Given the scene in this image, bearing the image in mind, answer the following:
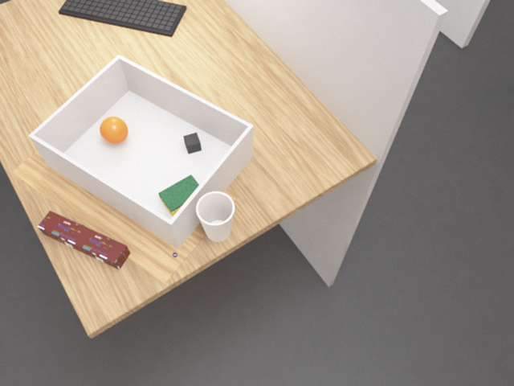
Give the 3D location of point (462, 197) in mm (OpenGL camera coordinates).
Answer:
(931, -20, -2215)

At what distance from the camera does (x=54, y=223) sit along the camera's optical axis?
106.1cm

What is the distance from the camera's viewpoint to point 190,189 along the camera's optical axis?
112.2 centimetres

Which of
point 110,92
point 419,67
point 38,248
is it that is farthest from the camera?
point 38,248

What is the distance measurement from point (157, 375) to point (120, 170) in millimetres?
966

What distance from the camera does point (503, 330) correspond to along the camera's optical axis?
191.2 cm

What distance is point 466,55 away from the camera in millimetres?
2670

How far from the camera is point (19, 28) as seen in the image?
1.430 meters

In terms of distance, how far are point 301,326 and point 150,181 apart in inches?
40.16

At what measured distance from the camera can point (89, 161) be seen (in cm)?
119.1

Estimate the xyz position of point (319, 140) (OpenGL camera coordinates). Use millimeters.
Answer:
(158, 133, -1238)

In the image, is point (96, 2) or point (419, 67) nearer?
point (419, 67)

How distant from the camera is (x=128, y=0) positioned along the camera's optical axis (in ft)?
4.832

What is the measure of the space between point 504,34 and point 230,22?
2.010 meters

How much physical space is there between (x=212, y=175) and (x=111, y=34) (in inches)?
26.04

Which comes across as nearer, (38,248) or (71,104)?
(71,104)

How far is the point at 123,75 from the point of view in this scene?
4.115 ft
